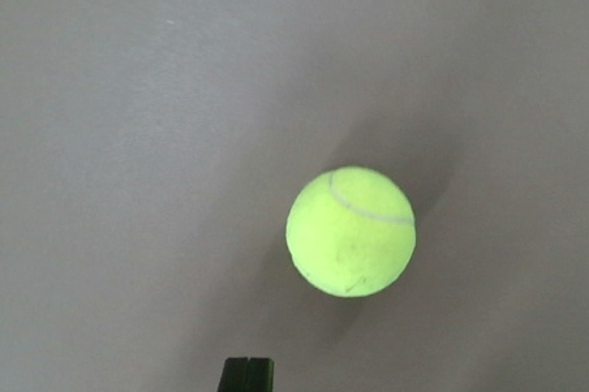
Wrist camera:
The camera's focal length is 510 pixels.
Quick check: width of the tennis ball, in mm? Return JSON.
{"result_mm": 62}

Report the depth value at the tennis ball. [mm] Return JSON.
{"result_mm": 224}

